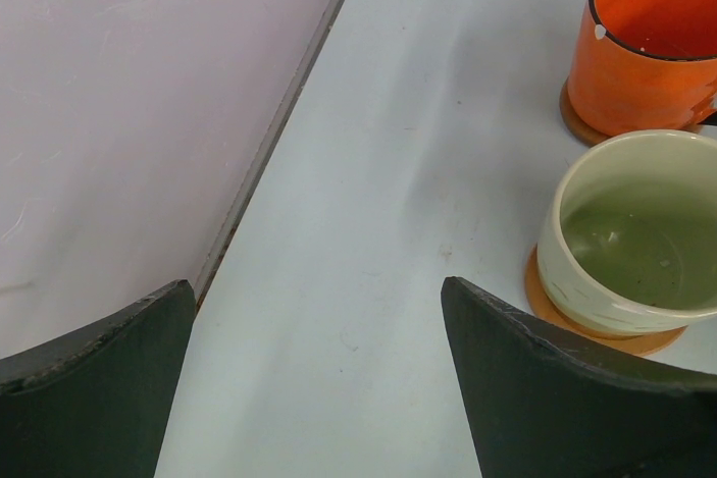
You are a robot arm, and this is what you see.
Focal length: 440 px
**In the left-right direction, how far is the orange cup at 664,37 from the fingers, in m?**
right by 0.23

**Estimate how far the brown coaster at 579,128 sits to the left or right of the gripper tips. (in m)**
right by 0.18

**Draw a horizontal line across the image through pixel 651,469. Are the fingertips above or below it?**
above

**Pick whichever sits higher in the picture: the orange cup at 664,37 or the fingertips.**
the orange cup at 664,37

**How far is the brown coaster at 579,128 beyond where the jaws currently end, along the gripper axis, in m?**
0.17

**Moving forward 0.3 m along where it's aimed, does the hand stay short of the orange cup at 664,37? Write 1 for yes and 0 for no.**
0

